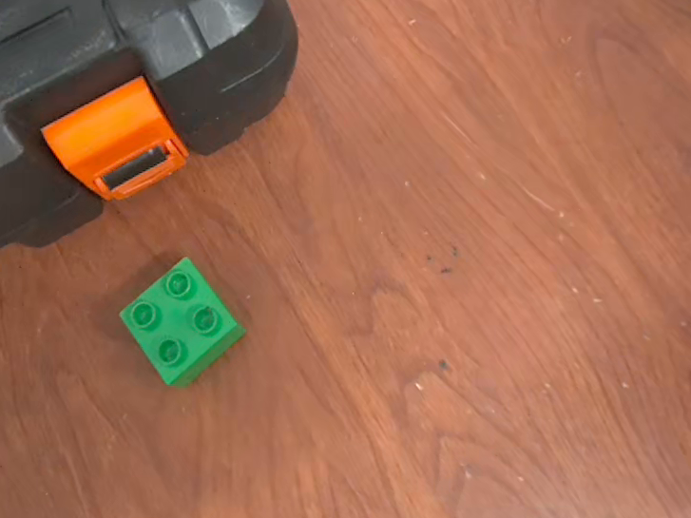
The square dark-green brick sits 23.7 centimetres from the camera.
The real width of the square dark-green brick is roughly 3.2 centimetres.
